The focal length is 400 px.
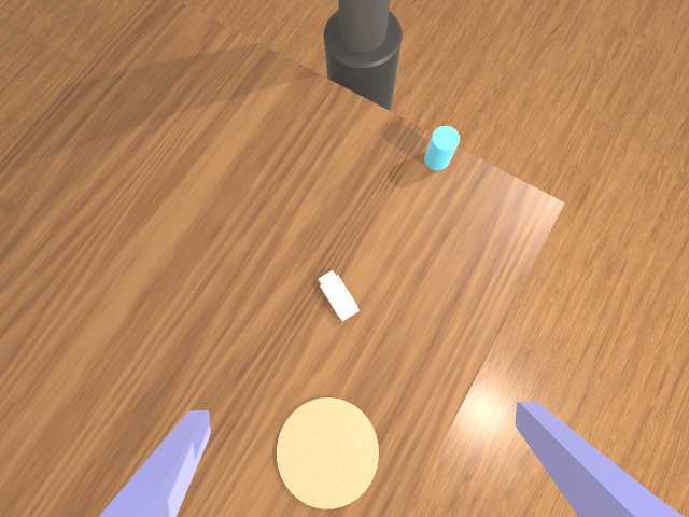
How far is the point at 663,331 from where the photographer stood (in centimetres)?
114.7

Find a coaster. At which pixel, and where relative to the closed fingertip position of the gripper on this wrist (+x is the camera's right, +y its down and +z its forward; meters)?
(327,452), offset (-0.021, 0.131, 0.247)

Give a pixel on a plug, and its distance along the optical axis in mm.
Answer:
[338,295], 390 mm

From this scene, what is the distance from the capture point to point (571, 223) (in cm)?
123.1

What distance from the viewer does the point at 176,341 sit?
0.392 metres

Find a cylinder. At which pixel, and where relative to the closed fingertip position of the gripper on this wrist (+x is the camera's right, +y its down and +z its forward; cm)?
[441,148], offset (8.9, -15.4, 27.3)

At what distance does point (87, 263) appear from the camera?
0.413 metres

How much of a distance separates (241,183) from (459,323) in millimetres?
271

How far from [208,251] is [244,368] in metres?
0.127

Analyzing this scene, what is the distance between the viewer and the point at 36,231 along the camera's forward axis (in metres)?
0.423

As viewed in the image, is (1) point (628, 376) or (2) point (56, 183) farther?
(1) point (628, 376)

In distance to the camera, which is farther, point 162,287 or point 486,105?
point 486,105

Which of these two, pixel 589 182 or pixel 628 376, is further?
pixel 589 182

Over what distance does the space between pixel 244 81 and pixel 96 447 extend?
41.1 centimetres

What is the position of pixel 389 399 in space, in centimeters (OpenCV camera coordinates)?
(4.2, 13.3, 37.5)

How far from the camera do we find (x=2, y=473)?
36.7 centimetres

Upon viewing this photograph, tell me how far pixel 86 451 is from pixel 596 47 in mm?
1765

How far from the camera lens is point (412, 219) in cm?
41.7

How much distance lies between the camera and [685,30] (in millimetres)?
1389

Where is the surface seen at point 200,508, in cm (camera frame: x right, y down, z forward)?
(-12.9, 22.5, 35.6)
